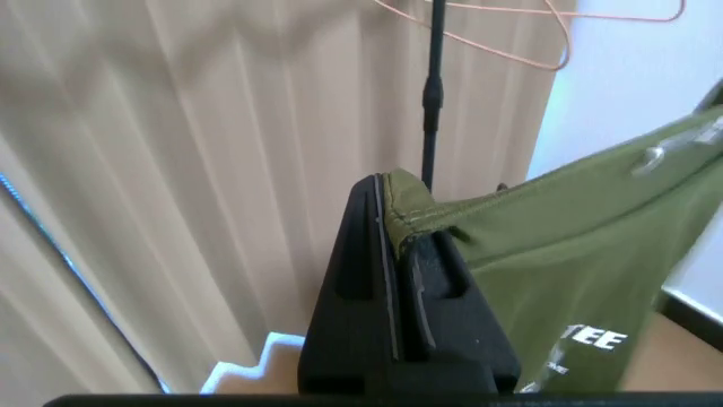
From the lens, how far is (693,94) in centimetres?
97.9

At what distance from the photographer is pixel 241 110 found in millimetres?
687

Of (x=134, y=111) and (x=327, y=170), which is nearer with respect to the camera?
(x=134, y=111)

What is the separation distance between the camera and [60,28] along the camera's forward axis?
1.667 ft

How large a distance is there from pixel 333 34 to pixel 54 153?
51.4cm

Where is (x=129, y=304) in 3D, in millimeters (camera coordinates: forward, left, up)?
(761, 471, -216)

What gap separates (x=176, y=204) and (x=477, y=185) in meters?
0.958

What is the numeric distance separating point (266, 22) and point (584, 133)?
41.97 inches

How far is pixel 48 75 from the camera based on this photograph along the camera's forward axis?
1.784 feet

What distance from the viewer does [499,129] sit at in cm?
118.6

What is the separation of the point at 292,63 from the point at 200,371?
0.859m

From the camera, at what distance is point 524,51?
1.070 meters

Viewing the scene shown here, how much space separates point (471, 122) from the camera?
3.565 ft

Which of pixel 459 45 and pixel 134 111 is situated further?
pixel 459 45

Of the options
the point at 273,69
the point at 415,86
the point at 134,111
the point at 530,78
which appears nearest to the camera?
the point at 134,111

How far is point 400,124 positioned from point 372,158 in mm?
109

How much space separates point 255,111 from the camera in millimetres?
692

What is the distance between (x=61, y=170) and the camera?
1.924 feet

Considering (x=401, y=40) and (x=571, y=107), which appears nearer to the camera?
(x=401, y=40)

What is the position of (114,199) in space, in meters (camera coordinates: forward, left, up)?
(0.680, 0.447, 0.002)

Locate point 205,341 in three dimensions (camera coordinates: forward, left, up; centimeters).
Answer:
(99.1, 40.9, -38.2)

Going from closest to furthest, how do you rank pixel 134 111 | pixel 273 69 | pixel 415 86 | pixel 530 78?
pixel 134 111
pixel 273 69
pixel 415 86
pixel 530 78

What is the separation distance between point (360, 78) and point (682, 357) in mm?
1287
